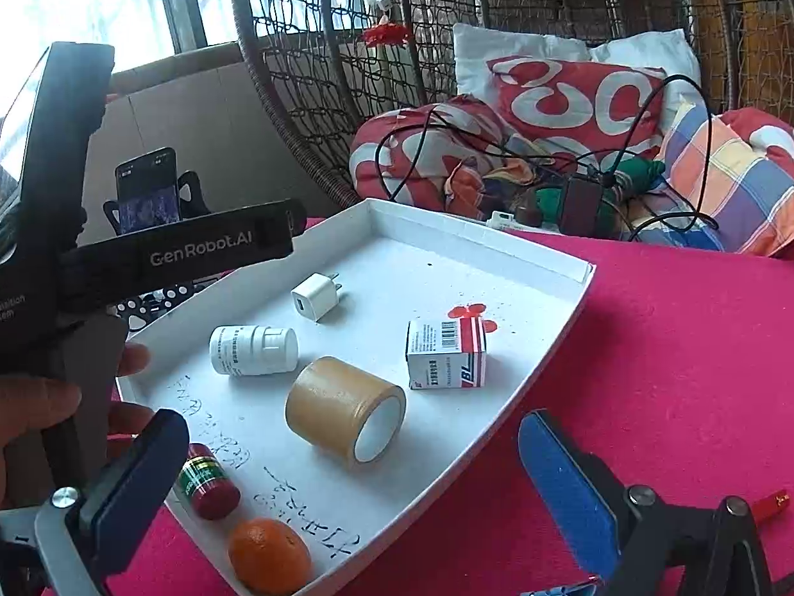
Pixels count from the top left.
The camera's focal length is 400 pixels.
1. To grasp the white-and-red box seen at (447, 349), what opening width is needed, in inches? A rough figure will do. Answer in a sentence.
The white-and-red box seen at (447, 349) measures 2 in across.
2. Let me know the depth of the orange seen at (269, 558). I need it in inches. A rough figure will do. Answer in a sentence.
Along the camera's viewing axis, the orange seen at (269, 558) is 5 in out.
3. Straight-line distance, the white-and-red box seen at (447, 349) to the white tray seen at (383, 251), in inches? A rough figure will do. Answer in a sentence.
The vector from the white-and-red box seen at (447, 349) to the white tray seen at (383, 251) has a length of 7 in.
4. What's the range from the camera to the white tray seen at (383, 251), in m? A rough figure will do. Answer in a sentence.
The white tray seen at (383, 251) is at a depth of 0.40 m.
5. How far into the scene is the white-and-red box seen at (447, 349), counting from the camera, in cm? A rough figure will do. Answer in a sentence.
The white-and-red box seen at (447, 349) lies at roughly 23 cm from the camera.
